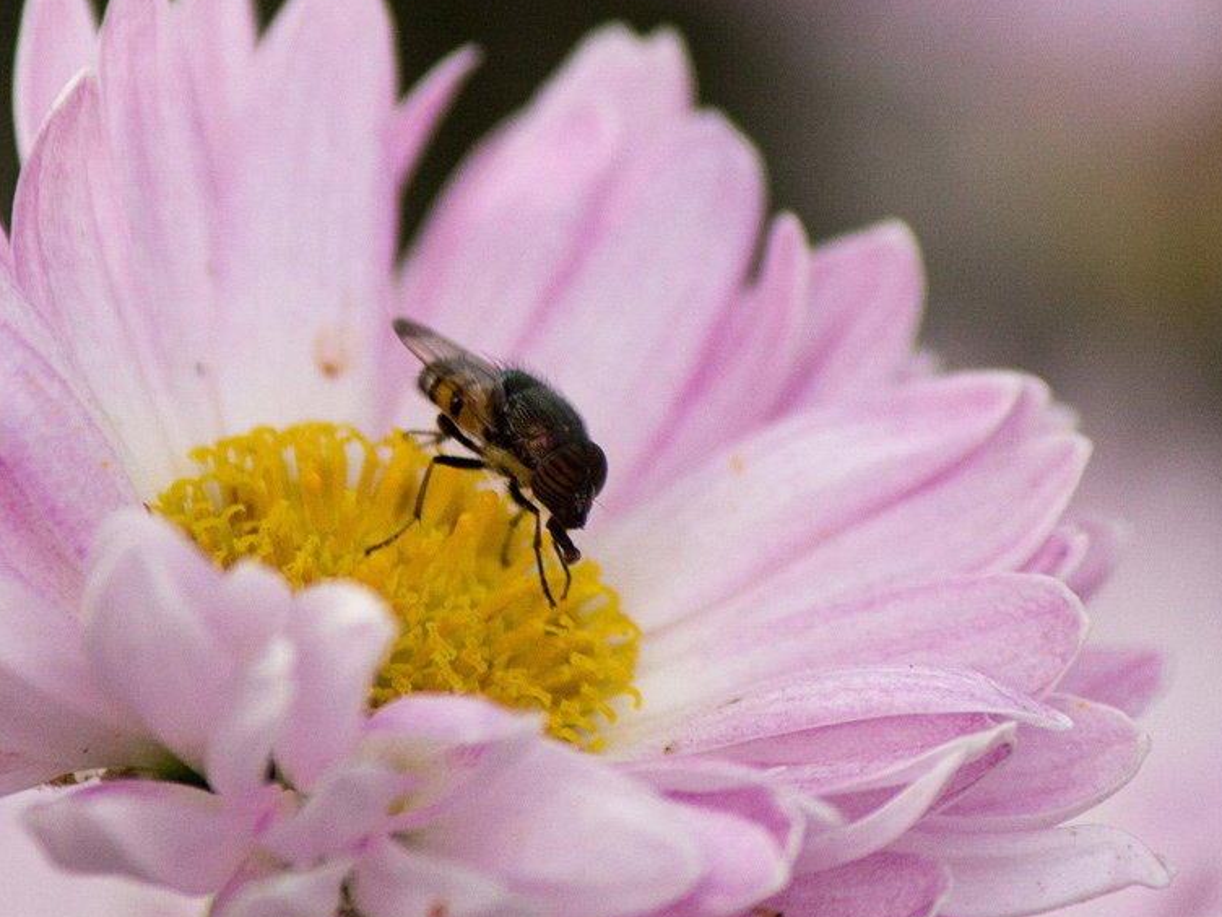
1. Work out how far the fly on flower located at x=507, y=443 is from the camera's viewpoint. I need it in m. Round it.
0.15 meters
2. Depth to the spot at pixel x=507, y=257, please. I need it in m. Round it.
0.15 meters
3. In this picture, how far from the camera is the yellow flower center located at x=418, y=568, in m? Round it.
0.15 meters
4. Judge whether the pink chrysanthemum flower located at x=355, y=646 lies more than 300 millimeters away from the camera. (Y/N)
N
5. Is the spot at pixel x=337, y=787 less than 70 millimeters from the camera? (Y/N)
N
